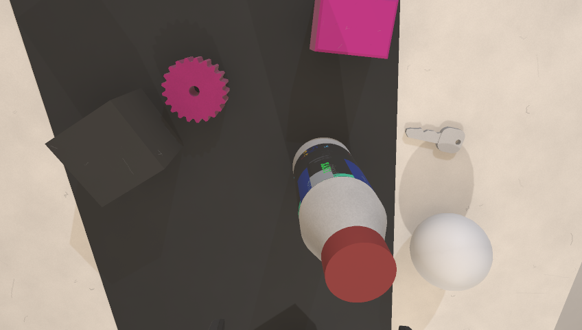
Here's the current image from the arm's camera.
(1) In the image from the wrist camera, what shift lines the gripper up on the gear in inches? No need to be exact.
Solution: 3 to the left, then 2 up
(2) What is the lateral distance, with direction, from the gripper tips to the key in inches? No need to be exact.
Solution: 4 to the right
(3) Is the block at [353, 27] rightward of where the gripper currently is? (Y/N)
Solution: Y
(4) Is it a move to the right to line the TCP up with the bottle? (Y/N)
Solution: Y
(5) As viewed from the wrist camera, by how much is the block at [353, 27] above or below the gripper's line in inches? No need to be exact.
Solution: 4 up
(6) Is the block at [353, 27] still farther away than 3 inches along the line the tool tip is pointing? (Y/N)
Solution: Y
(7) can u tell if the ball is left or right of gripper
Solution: right
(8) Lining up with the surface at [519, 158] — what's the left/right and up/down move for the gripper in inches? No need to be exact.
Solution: 7 to the right, then 0 up
